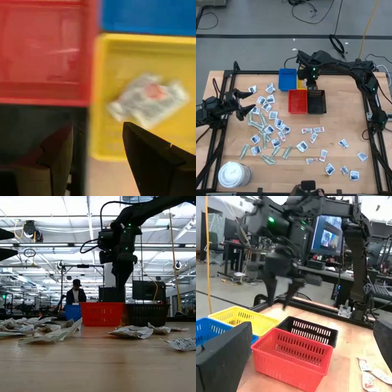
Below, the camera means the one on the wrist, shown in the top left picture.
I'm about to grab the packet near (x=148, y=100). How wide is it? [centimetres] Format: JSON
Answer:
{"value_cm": 7.6}
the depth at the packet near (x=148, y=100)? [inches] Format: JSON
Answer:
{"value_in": 7.6}
